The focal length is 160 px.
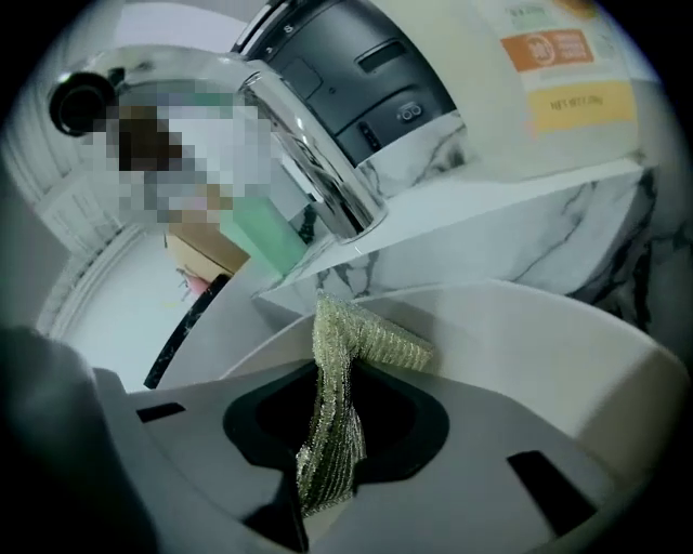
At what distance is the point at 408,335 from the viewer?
0.114 m

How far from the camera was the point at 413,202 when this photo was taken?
10.4cm

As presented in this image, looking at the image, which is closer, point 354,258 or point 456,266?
point 456,266

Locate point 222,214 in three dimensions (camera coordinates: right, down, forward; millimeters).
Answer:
(-123, -64, 138)

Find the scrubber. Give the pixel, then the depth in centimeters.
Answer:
[344, 347], 10.2 centimeters

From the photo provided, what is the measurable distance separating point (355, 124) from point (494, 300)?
481mm

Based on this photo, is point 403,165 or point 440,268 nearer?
point 440,268

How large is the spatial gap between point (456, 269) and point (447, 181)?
6.6 cm

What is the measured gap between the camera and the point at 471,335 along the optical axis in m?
0.082

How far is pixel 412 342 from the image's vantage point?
0.113 m

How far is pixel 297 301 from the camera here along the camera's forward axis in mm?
175

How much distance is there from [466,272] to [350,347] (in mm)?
85

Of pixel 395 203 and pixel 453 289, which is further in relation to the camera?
pixel 395 203

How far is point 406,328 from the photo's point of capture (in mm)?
108

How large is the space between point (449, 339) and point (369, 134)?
0.475m

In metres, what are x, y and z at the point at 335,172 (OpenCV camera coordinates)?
(-0.006, -0.070, 0.098)

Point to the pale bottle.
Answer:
[541, 97]

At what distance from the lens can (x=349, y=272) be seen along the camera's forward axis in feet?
0.369

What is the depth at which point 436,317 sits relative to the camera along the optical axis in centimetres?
9.6
